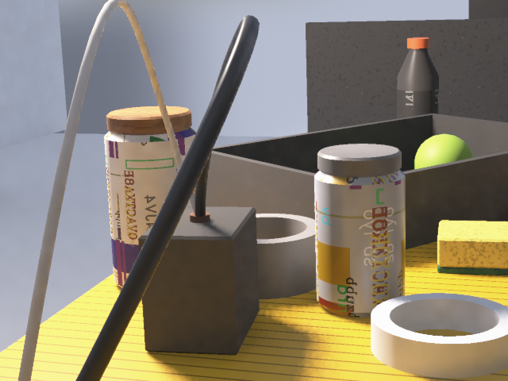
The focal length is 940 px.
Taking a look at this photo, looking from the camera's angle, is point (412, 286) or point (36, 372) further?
point (412, 286)

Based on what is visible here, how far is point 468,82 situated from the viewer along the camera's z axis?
152.9 cm

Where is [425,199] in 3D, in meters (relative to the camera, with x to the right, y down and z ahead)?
(0.166, 0.009, 0.918)

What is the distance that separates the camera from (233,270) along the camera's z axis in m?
0.65

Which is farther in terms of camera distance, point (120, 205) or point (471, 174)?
point (471, 174)

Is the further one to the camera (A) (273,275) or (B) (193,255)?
(A) (273,275)

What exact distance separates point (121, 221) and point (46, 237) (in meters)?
0.44

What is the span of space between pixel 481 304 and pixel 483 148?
553 mm

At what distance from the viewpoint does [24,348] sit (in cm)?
35.3

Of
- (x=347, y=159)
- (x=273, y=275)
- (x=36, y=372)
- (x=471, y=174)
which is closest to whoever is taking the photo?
(x=36, y=372)

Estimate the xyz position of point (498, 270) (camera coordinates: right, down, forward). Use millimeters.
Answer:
(213, 70, 824)

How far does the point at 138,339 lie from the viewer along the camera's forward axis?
0.70m

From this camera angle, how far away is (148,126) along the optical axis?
0.77 metres

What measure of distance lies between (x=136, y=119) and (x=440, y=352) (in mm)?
314

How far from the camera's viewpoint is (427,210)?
922 mm

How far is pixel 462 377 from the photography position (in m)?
0.62

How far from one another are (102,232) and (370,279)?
306.4 cm

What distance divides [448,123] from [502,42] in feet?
1.06

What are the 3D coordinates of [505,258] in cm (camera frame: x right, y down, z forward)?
(21.8, 5.9, 82.0)

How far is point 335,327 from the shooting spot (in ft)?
2.35

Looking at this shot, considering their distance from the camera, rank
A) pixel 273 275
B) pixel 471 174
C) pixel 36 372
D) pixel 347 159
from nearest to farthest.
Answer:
1. pixel 36 372
2. pixel 347 159
3. pixel 273 275
4. pixel 471 174

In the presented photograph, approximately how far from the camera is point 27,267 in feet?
10.75

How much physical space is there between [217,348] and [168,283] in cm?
5.7
